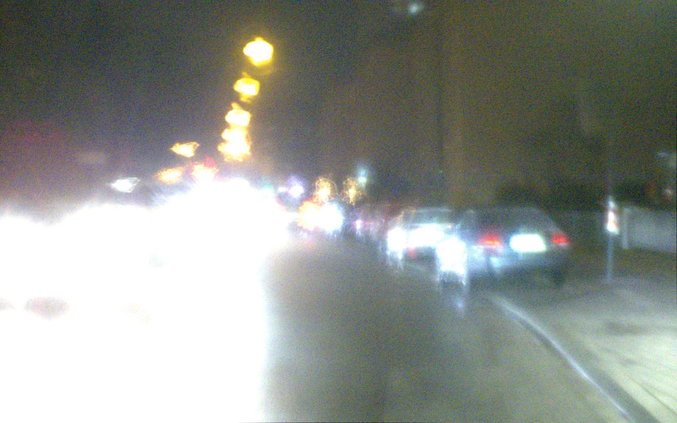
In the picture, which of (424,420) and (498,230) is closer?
(424,420)

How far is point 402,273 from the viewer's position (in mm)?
32290

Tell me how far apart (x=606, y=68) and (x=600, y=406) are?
61271 mm

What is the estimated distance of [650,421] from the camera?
8309mm

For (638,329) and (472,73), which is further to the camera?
(472,73)

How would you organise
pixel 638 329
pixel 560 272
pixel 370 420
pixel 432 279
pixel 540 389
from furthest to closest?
pixel 432 279, pixel 560 272, pixel 638 329, pixel 540 389, pixel 370 420

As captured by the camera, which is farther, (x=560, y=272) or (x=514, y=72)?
(x=514, y=72)

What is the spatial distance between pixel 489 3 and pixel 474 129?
7.13 meters

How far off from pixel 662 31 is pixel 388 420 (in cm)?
6361

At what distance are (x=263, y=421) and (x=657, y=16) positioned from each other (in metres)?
64.0

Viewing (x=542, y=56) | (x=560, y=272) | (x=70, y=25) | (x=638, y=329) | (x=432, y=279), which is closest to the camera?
(x=638, y=329)

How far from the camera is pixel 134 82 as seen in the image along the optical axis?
51.0m

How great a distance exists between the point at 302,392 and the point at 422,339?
460 cm

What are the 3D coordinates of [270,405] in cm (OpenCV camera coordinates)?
(-49, 149, 913)

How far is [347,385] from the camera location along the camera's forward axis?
33.0 feet

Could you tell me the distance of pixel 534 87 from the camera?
68.1 metres

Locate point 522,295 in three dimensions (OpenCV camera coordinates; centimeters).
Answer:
(327, 154, 2119)

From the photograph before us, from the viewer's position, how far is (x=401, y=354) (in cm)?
1219

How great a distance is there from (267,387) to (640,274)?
12053 mm

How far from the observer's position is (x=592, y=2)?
68150 millimetres

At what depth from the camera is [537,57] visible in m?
68.2

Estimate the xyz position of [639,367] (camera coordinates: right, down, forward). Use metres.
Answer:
(2.78, 1.46, 11.08)

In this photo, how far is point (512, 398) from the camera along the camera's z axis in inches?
375
